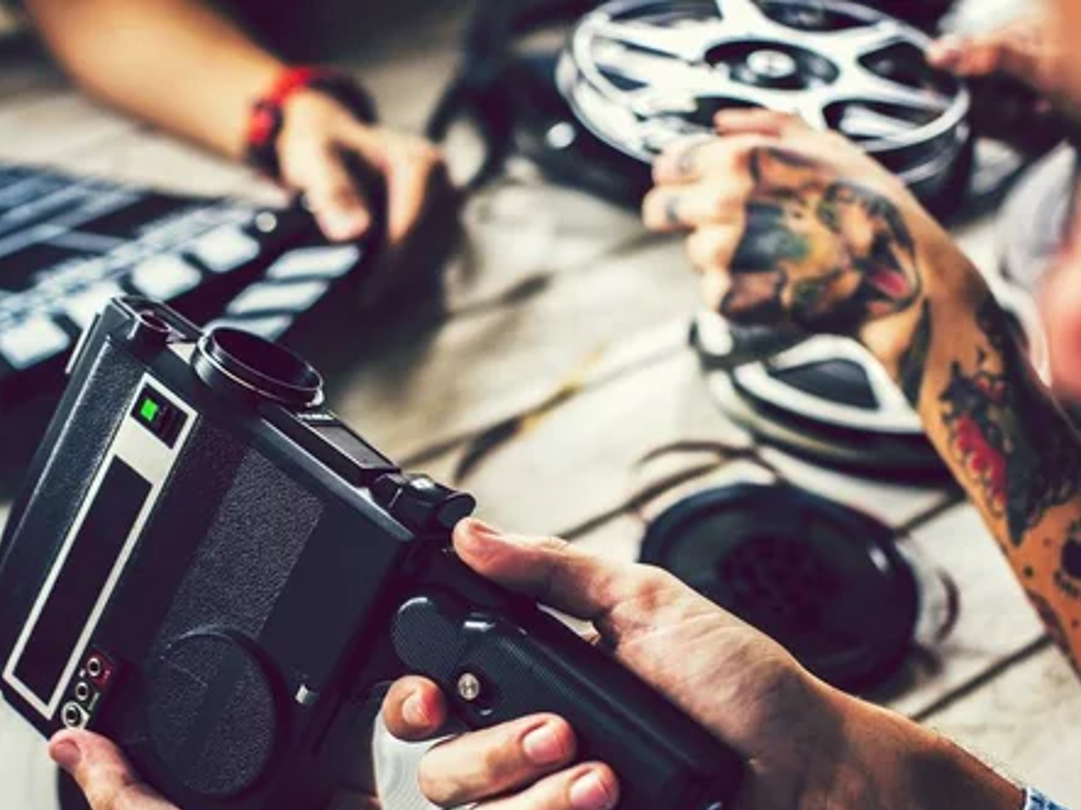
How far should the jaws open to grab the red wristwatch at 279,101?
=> It's about 2.3 inches across.
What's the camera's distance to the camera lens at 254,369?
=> Roughly 29.0 inches.
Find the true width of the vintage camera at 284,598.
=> Something like 4.9 inches.
